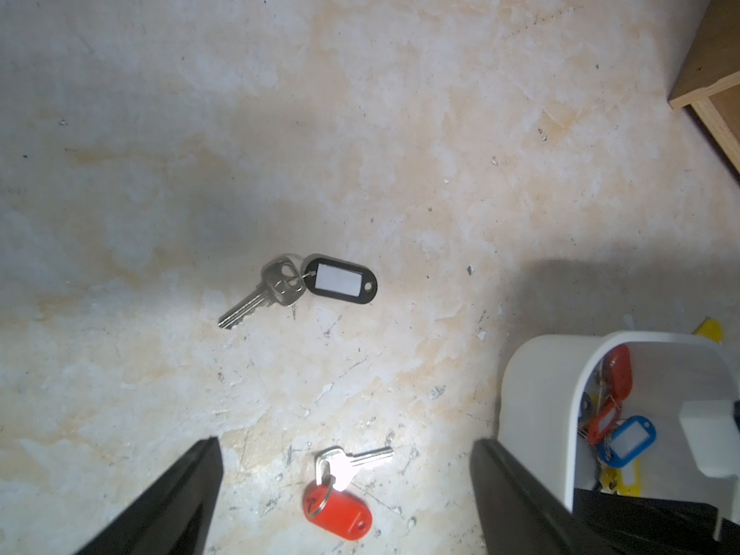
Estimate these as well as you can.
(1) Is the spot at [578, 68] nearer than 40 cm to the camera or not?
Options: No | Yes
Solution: Yes
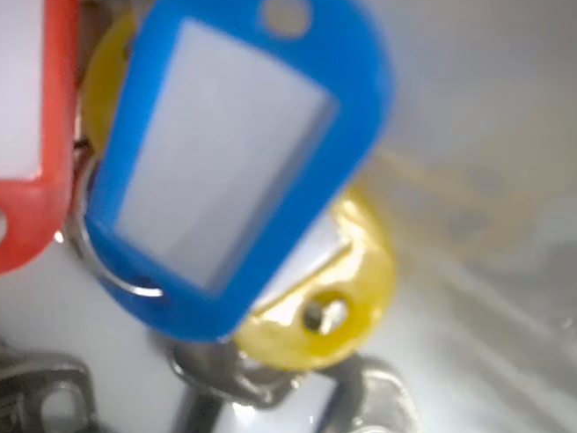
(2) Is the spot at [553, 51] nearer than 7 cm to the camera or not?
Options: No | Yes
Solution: No
